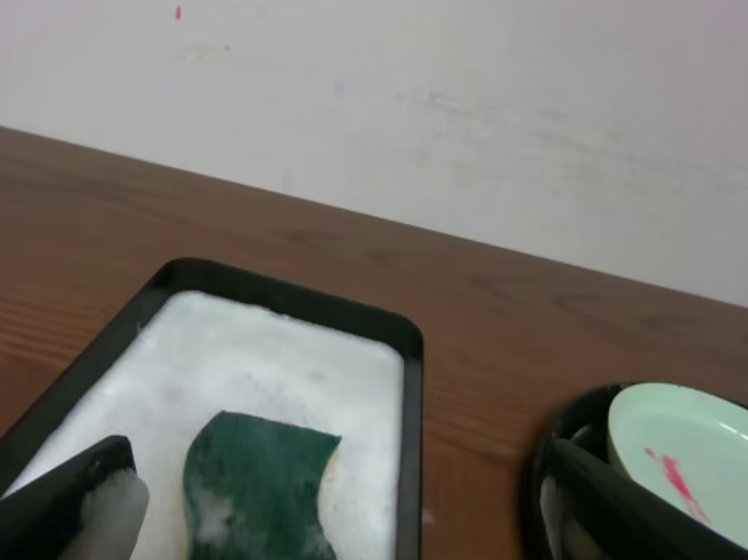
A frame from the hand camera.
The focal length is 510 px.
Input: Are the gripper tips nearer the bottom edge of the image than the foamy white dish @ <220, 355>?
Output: yes
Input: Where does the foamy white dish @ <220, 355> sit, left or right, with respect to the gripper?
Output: left
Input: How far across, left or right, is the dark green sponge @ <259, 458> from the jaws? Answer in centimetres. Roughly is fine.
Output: 4 left
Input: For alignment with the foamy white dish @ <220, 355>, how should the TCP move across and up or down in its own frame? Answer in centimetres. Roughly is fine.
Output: 7 left, then 11 down
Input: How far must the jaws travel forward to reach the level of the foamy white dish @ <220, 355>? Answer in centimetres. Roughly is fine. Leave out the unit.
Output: 20
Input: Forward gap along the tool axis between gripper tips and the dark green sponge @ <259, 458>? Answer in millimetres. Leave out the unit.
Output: 116
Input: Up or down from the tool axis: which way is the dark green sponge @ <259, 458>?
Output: down
